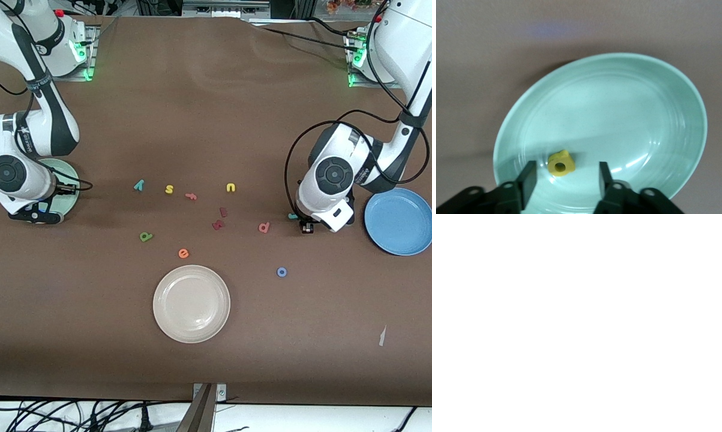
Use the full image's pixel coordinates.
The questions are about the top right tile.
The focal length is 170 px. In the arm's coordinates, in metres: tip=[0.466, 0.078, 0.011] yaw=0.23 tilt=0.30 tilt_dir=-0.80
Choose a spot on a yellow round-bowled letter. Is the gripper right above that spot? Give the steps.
Yellow round-bowled letter: pixel (561, 163)
Where the gripper would land: (568, 165)
Gap right in the image ≈ -0.006 m
Gap up in the image ≈ 0.000 m
Image right, in the arm's axes = (cos(yaw), sin(yaw)) = (cos(0.23), sin(0.23)) = (0.974, 0.228)
Image up, in the arm's axes = (-sin(yaw), cos(yaw)) = (-0.228, 0.974)
Move = gap right * image right + gap up * image up = -0.006 * (0.974, 0.228) + 0.000 * (-0.228, 0.974) = (-0.006, -0.001) m
Target = tip + move = (0.466, 0.078) + (-0.006, -0.001) = (0.460, 0.077) m
Length of the move = sqrt((-0.006)^2 + (-0.001)^2) = 0.006 m
Lined up (within 0.02 m)? 0.006 < 0.02, so yes
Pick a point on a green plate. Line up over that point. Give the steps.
Green plate: pixel (637, 111)
Where the gripper would land: (568, 165)
Gap right in the image ≈ 0.068 m
Gap up in the image ≈ 0.052 m
Image right, in the arm's axes = (cos(yaw), sin(yaw)) = (cos(0.23), sin(0.23)) = (0.974, 0.228)
Image up, in the arm's axes = (-sin(yaw), cos(yaw)) = (-0.228, 0.974)
Move = gap right * image right + gap up * image up = 0.068 * (0.974, 0.228) + 0.052 * (-0.228, 0.974) = (0.054, 0.066) m
Target = tip + move = (0.466, 0.078) + (0.054, 0.066) = (0.520, 0.144) m
Length of the move = sqrt(0.054^2 + 0.066^2) = 0.085 m
Lined up to begin with (within 0.02 m)? 0.085 >= 0.02, so no
